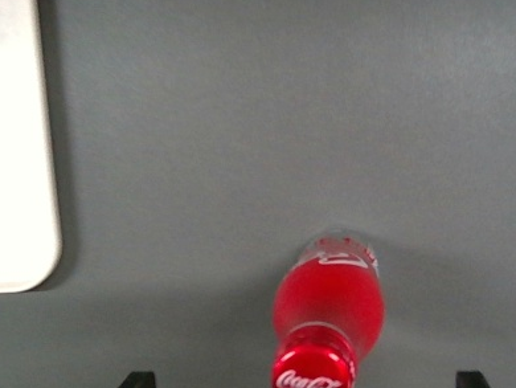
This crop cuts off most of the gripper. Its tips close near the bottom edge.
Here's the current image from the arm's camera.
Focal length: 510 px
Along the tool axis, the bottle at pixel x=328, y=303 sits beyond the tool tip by 2 inches.
